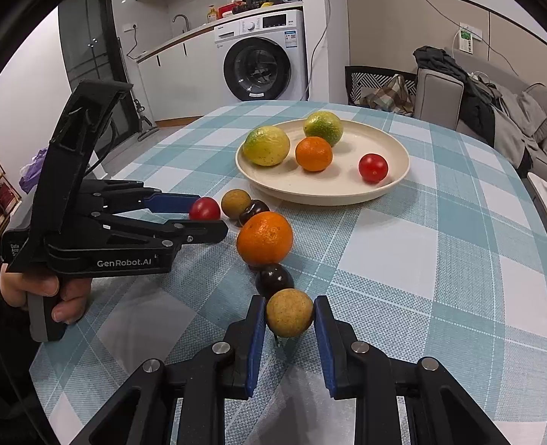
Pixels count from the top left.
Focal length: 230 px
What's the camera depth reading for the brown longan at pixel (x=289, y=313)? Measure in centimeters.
10.3 centimetres.
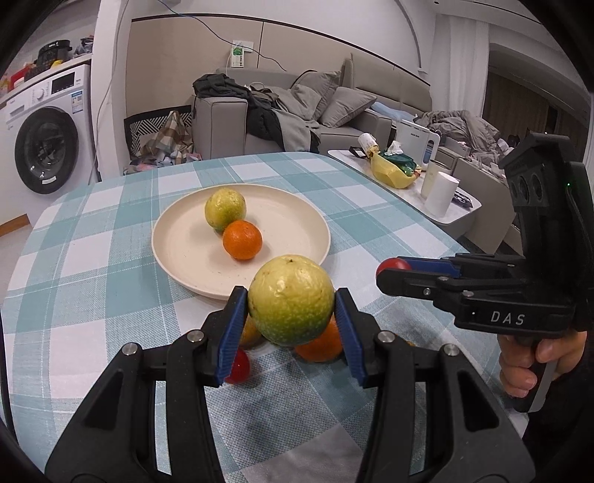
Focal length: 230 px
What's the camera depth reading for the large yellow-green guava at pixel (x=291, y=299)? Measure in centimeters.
10.0 centimetres.
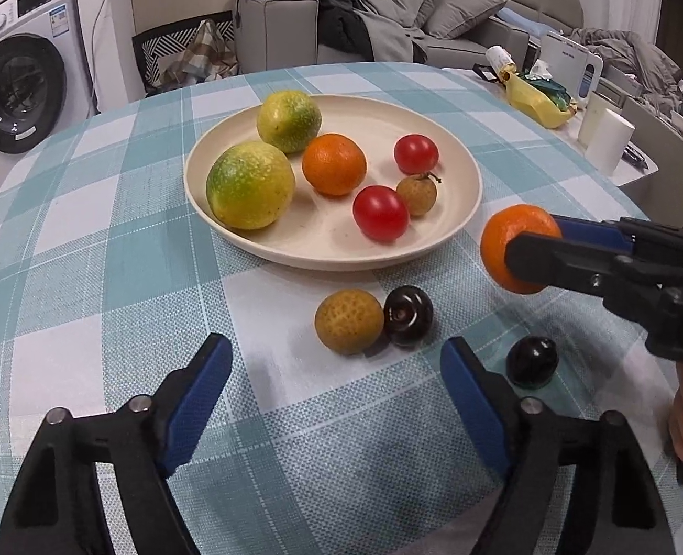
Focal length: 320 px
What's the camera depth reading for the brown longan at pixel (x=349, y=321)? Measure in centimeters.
12.5 centimetres.
